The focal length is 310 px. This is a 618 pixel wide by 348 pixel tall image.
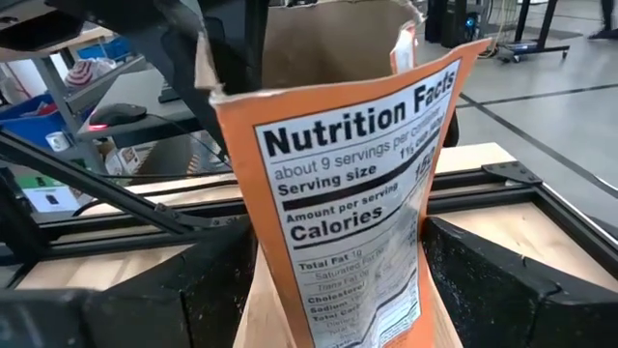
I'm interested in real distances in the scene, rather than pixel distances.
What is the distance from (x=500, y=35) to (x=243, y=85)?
576.0 cm

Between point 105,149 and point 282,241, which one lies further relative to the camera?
point 105,149

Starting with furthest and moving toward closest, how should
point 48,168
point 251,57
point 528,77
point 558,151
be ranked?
point 528,77 → point 558,151 → point 48,168 → point 251,57

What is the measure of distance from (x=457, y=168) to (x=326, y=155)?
0.524 m

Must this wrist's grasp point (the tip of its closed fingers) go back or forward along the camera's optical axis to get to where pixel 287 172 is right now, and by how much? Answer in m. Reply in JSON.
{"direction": "back", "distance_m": 0.038}

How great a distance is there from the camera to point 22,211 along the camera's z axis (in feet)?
1.400

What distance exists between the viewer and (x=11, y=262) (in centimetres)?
43.0

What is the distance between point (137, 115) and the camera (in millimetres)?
738

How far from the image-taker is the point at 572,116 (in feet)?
8.714

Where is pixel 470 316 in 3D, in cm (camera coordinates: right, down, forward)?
(4.2, 3.7, 8.2)

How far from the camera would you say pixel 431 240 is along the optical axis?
0.105 m

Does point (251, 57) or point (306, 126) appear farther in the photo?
point (251, 57)

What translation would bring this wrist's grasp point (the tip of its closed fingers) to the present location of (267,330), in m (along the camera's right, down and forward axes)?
(-0.060, 0.146, 0.223)

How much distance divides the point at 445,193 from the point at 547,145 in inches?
94.45

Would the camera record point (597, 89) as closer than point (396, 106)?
No

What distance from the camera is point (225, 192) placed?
1.814 feet

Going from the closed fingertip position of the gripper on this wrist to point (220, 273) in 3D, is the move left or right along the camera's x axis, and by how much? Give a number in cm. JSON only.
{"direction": "left", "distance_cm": 3.4}

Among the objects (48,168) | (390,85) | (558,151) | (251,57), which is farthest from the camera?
(558,151)

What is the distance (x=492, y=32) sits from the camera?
4730 mm

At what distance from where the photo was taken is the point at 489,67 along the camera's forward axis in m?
4.134

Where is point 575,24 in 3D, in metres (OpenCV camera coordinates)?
(3.969, -2.299, 4.675)

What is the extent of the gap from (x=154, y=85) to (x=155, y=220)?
732 millimetres

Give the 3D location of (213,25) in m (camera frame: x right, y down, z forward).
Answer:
(-0.034, -0.051, 0.105)

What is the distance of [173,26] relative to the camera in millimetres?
107

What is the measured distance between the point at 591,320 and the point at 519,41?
18.216 feet

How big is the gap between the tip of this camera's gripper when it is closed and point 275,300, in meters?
0.290

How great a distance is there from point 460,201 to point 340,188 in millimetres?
438
